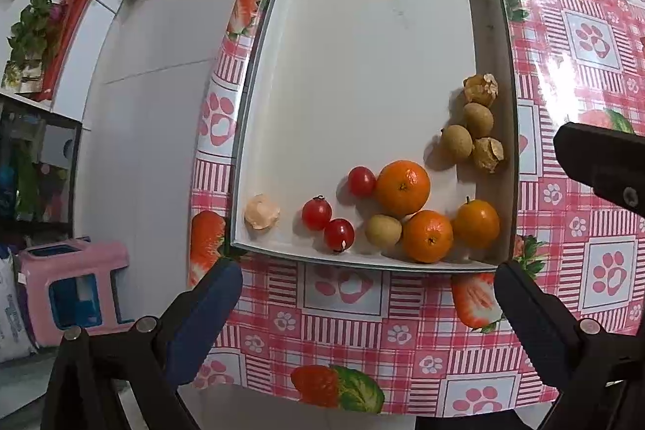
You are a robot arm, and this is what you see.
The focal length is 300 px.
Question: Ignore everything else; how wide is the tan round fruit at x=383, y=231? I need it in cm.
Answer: 2.6 centimetres.

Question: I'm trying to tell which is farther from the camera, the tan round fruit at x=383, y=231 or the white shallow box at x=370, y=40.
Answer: The white shallow box.

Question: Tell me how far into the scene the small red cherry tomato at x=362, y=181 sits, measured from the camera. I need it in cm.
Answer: 22.4 centimetres.

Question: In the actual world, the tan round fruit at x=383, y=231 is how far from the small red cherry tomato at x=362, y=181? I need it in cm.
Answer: 4.0 centimetres.

